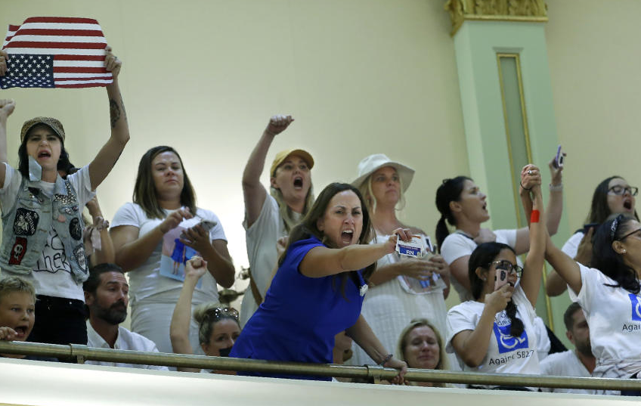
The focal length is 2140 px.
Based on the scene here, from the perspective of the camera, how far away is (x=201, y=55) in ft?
50.0

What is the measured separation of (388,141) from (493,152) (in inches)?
30.6

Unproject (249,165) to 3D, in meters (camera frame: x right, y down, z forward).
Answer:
(-0.34, -0.18, 10.27)

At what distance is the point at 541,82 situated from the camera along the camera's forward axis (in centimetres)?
1607

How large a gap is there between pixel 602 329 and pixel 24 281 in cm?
274

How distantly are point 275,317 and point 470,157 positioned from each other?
8379 millimetres

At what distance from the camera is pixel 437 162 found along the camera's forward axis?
51.9ft

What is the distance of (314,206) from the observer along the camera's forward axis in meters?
7.94

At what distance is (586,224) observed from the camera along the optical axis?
1146 cm

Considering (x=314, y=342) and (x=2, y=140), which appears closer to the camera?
(x=314, y=342)

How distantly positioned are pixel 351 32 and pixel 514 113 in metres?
1.35

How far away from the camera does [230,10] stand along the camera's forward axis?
51.0 ft

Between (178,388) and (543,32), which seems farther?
(543,32)

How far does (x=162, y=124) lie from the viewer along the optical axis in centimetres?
1481

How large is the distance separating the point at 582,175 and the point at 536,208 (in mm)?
6660

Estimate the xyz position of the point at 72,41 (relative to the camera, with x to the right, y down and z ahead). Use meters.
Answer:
(-1.11, -0.73, 9.63)

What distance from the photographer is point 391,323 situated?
33.1ft

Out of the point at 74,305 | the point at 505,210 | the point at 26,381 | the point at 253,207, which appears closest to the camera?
the point at 26,381

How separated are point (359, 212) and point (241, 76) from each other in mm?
7504

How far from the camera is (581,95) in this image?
1652 centimetres

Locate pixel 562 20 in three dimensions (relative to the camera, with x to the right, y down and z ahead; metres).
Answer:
(1.89, -1.42, 16.74)

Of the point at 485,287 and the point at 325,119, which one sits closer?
the point at 485,287

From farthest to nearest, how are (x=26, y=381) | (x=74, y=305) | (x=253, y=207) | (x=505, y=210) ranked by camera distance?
(x=505, y=210), (x=253, y=207), (x=74, y=305), (x=26, y=381)
